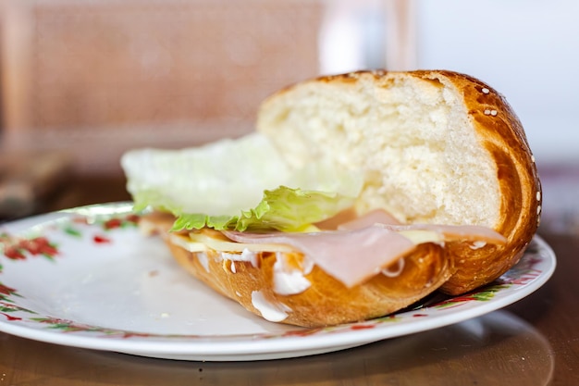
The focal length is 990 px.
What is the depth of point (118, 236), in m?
0.452
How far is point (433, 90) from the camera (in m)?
0.343
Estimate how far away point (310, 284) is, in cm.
30.2
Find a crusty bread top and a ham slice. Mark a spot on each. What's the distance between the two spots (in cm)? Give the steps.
Crusty bread top: at (421, 152), depth: about 36.3 cm
Ham slice: at (367, 242), depth: about 29.5 cm
Offset in the image plane: about 3.9 cm
Depth offset = 36.3 - 29.5 = 6.8 cm
Straight-line distance = sqrt(offset in the image plane^2 + depth offset^2) = sqrt(3.9^2 + 6.8^2) = 7.8 cm
